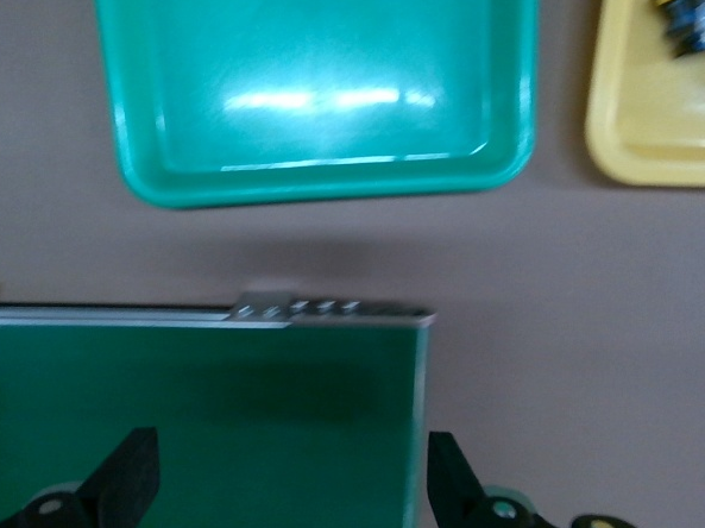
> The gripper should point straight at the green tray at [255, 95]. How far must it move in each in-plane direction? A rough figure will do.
34 millimeters left; 159 millimeters up
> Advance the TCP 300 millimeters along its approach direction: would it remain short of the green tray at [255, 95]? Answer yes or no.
No
